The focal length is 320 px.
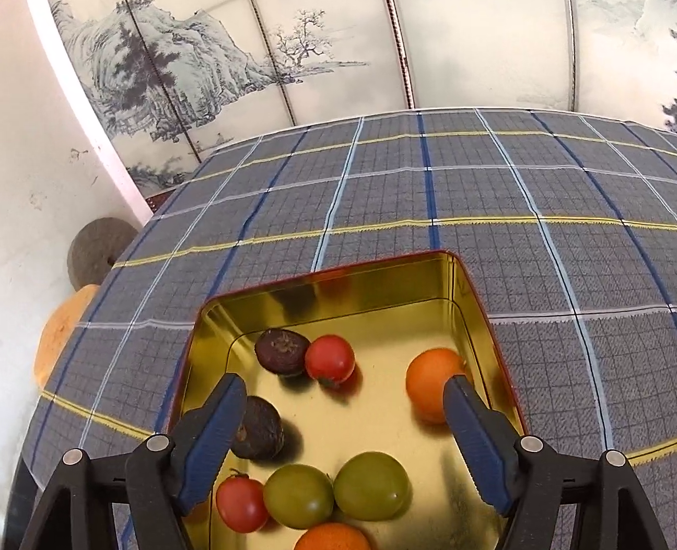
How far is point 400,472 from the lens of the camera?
130 mm

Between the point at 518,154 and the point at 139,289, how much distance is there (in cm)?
50.7

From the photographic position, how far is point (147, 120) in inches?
45.60

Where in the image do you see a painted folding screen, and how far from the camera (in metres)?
(393, 27), 0.657 metres

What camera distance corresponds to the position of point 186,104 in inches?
43.20

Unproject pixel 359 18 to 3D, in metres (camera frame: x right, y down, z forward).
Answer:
(0.054, -0.719, 0.685)

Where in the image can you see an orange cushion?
(58, 332)

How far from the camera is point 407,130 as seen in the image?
18.10 inches

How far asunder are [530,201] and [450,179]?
0.095 metres

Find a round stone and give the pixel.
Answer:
(93, 250)

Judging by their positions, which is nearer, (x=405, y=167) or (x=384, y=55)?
(x=405, y=167)

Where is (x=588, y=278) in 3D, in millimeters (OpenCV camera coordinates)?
(200, 0, 201)

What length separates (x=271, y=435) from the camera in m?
0.160

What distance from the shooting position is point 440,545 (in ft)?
0.376

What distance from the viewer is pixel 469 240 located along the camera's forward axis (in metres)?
0.262

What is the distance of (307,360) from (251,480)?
8.0cm

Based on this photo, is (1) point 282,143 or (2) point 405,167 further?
(1) point 282,143

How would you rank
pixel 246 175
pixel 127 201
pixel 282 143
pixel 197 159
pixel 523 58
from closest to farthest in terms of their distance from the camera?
1. pixel 246 175
2. pixel 282 143
3. pixel 523 58
4. pixel 197 159
5. pixel 127 201

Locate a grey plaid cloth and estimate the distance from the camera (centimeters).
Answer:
(445, 188), 32.5 centimeters

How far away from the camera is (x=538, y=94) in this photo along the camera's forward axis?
2.222 feet

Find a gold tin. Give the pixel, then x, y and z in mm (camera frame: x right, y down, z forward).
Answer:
(382,272), at (28, -1, 203)

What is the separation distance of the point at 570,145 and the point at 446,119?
0.680ft
